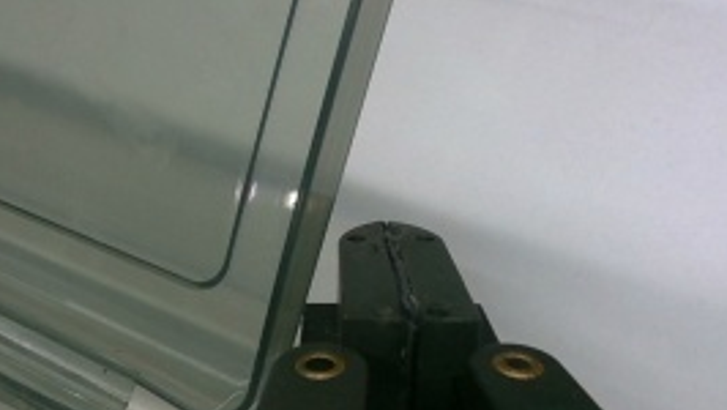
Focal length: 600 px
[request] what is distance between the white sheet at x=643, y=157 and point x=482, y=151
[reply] About 3.9 centimeters
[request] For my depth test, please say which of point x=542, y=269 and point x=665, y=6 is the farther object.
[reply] Point x=665, y=6
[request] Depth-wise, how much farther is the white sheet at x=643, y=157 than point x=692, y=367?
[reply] About 3.0 centimeters
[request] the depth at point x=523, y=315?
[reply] About 12.8 centimeters
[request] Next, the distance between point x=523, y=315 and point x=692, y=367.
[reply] About 3.4 centimeters
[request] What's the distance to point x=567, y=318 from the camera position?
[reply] About 12.7 centimeters
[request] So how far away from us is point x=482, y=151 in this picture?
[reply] About 15.3 centimeters
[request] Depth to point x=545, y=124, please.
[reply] About 15.8 centimeters
